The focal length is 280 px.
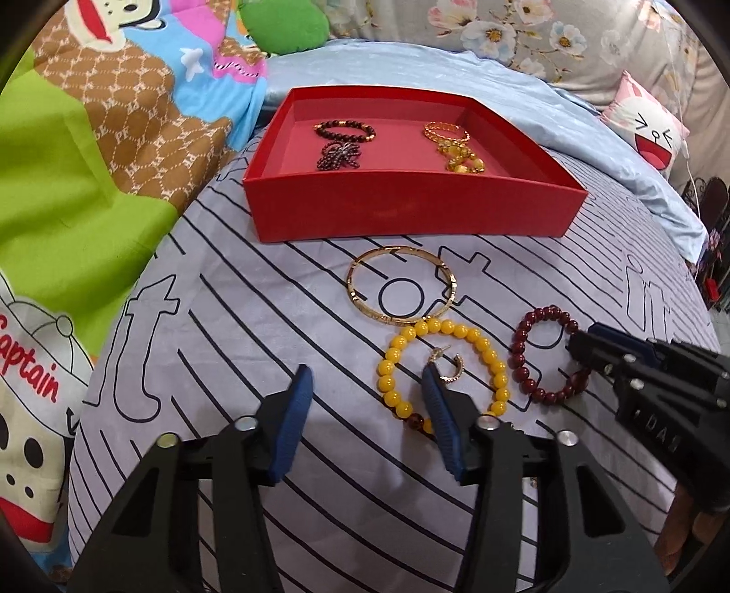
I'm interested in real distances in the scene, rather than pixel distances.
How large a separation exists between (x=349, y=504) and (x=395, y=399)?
0.168ft

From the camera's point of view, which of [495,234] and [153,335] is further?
[495,234]

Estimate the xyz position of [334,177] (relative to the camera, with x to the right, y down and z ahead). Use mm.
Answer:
(-16, -63, 138)

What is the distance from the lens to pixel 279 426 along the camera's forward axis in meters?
0.076

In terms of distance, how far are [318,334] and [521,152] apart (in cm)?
25.8

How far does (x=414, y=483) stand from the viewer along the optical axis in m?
0.099

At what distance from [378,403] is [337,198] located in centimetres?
10.9

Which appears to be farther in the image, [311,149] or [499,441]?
[311,149]

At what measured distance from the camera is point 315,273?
6.32 inches

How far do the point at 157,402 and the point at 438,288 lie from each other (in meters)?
0.168

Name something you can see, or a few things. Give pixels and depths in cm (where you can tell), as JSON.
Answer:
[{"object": "red tray", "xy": [411, 215], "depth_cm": 16.6}, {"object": "yellow bead bracelet", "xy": [445, 365]}]

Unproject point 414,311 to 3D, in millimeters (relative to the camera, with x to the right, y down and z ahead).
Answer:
(26, 8, 149)

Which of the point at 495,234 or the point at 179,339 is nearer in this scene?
the point at 179,339

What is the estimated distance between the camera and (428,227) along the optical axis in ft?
0.578

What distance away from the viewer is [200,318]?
138 mm

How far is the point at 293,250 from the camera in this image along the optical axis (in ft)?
0.559

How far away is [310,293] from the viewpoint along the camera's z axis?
0.152 meters

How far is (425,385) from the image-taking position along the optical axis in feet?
0.371
